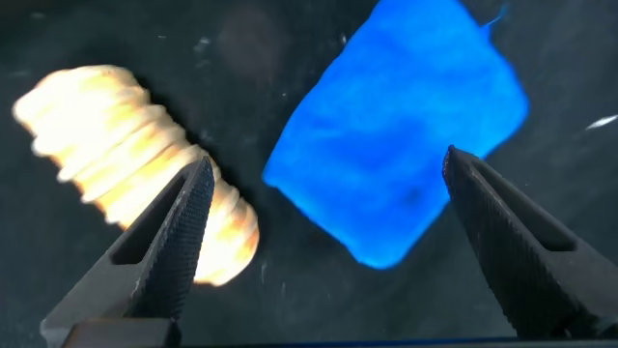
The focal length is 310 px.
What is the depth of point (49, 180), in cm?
18.2
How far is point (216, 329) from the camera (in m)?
0.227
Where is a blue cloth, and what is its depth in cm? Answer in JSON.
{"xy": [417, 92], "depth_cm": 18.4}
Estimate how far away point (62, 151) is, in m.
0.155
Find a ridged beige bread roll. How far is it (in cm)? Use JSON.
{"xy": [110, 136], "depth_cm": 15.3}
